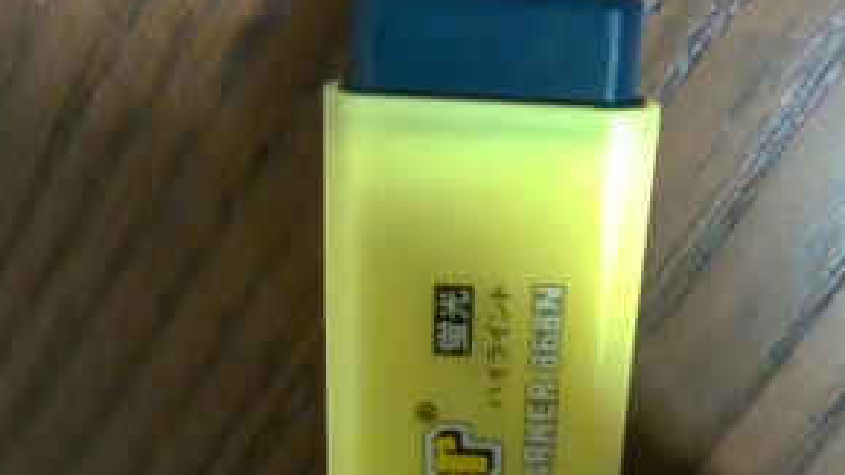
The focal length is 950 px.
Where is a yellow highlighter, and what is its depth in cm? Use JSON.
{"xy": [490, 123], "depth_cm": 6.8}
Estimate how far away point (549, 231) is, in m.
0.070
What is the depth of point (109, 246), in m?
0.086
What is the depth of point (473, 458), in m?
0.076
